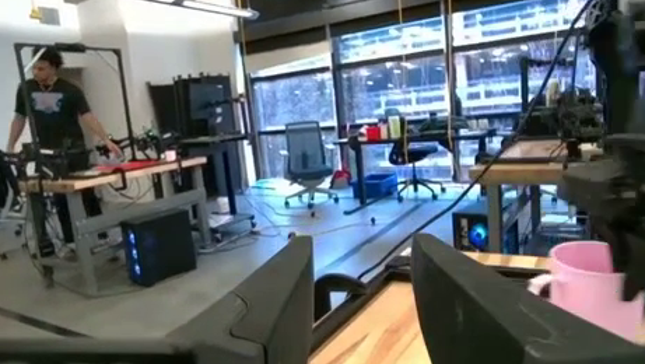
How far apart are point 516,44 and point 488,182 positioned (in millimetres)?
2885

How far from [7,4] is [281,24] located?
3.033m

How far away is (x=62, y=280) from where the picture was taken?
12.760 ft

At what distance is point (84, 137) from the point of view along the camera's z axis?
11.947 ft

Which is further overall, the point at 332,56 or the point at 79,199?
the point at 332,56

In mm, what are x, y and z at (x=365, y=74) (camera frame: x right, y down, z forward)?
(505, -1250, 5279)

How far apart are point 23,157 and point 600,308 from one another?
4225mm

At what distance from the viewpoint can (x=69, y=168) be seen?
139.25 inches

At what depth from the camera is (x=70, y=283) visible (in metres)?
3.795

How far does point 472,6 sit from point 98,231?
3.950 meters

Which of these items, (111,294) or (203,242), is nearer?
(111,294)

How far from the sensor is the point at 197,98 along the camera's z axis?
4.621 m

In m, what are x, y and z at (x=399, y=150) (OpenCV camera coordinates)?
(0.827, -0.339, 4.879)

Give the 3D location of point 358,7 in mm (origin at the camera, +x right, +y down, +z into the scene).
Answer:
(412, -1978, 5110)

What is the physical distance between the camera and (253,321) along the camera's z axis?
6.6 centimetres

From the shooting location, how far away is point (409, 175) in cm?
525.4

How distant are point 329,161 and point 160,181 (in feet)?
7.457

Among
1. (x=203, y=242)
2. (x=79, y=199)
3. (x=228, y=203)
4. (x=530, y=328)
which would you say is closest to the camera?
(x=530, y=328)

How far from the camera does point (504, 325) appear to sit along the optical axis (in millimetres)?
64

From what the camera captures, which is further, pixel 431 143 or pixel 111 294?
pixel 431 143

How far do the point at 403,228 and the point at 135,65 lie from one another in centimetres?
346.1

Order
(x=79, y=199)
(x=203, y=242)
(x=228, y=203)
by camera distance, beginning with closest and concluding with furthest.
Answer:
(x=79, y=199) < (x=203, y=242) < (x=228, y=203)

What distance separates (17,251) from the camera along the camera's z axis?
4.961 m
